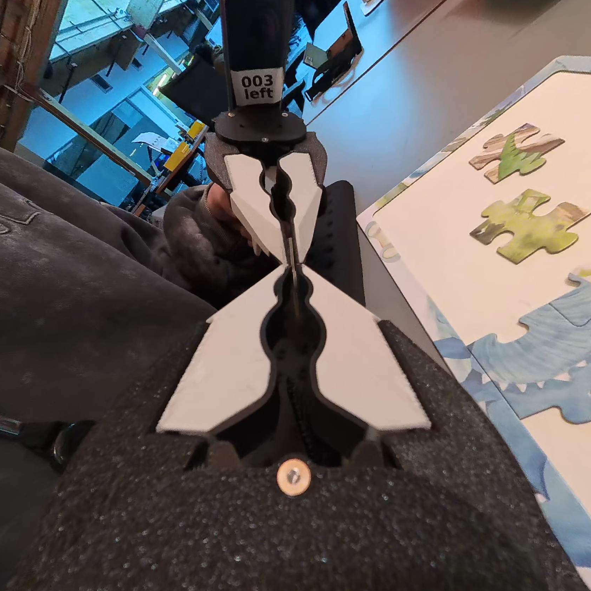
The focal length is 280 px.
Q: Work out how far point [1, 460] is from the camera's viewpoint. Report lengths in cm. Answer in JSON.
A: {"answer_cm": 16.4}
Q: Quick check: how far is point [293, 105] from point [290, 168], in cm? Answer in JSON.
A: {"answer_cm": 84.3}
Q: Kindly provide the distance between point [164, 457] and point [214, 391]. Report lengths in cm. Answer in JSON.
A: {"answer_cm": 1.7}
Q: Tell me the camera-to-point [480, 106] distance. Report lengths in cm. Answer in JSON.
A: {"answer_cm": 28.3}
